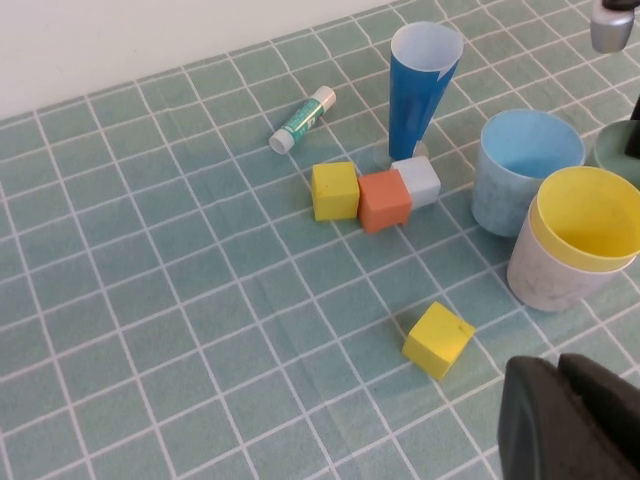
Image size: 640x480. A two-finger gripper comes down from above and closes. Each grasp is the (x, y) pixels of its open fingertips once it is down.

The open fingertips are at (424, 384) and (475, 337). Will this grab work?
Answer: Yes

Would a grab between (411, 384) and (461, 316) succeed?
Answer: Yes

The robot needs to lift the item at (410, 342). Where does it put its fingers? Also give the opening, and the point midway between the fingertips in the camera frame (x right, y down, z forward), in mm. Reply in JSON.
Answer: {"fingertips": [[403, 323], [468, 371]], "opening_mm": 58, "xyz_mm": [85, 75, 455]}

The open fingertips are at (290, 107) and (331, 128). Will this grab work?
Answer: Yes

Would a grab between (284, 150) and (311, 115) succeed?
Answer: No

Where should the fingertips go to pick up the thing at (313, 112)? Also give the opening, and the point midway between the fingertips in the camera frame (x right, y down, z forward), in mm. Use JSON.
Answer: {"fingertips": [[288, 115], [322, 134]], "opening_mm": 40, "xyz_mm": [-16, -116, 577]}

